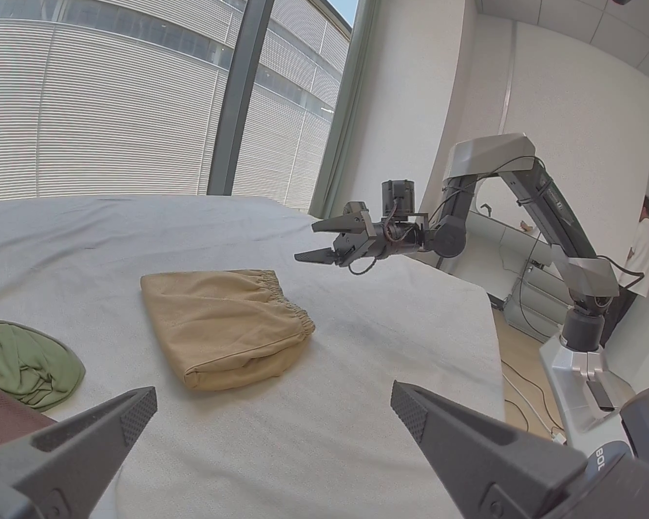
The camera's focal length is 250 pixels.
Q1. Find the real distance, not the image one, between point column 475, row 216 and point column 372, row 430. Reply in plain English.
A1. The straight-line distance between point column 475, row 216 and point column 372, row 430 is 2.390 meters.

Q2. What is the Euclidean distance between point column 144, row 68 and point column 236, row 178? Reply in plain English.
A2. The segment joining point column 144, row 68 and point column 236, row 178 has a length of 0.839 meters.

Q3. How far is point column 144, row 68 from where the picture was taken? Reply in plain English.
A3. The distance between the camera and point column 144, row 68 comes out to 0.821 meters.

Q4. Find which of point column 372, row 430 and point column 346, row 180 lies farther from the camera. Reply in plain English.
A4. From the camera's viewpoint, the farther of point column 372, row 430 and point column 346, row 180 is point column 346, row 180.

Q5. depth from camera for point column 58, row 326
Reply in plain English.
A5. Point column 58, row 326 sits 0.215 meters from the camera.

